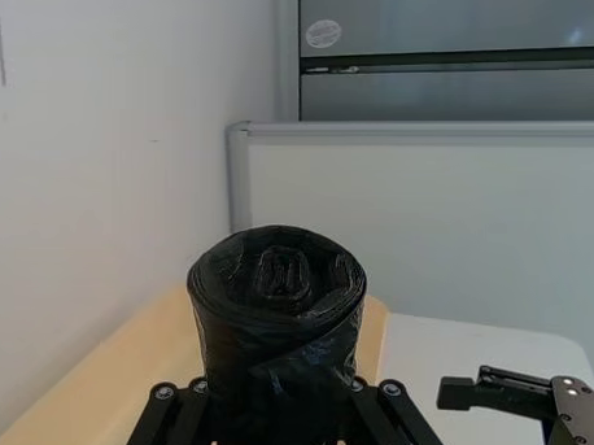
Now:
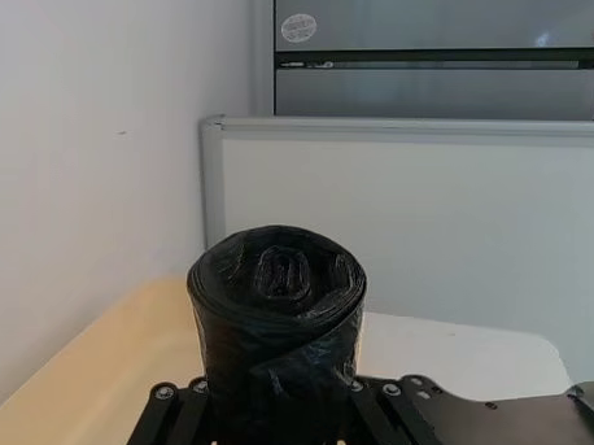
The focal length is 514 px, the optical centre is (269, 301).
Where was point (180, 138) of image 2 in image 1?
[208, 144]
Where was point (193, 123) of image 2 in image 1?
[221, 131]
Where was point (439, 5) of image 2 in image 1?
[464, 8]
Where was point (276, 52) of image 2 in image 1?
[301, 58]
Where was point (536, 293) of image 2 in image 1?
[564, 295]
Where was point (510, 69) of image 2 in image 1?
[537, 69]
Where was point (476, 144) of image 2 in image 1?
[501, 146]
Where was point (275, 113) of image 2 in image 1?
[300, 118]
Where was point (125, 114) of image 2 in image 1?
[155, 123]
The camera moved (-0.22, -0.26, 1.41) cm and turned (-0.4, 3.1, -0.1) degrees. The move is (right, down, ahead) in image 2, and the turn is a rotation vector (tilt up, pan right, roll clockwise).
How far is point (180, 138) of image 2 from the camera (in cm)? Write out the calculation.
In image 1: (208, 144)
Lens distortion: small
Without the rotation = (208, 144) rotated by (0.4, -3.1, 0.1) degrees = (180, 139)
Shift in y = 139 - 138 = 1 px, too small to triangulate
Depth ~ 70.2 cm
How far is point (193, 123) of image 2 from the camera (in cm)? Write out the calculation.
In image 1: (221, 131)
Lens distortion: small
Without the rotation = (221, 131) rotated by (0.4, -3.1, 0.1) degrees = (193, 126)
Shift in y = 126 - 123 = 3 px, too small to triangulate
Depth ~ 73.2 cm
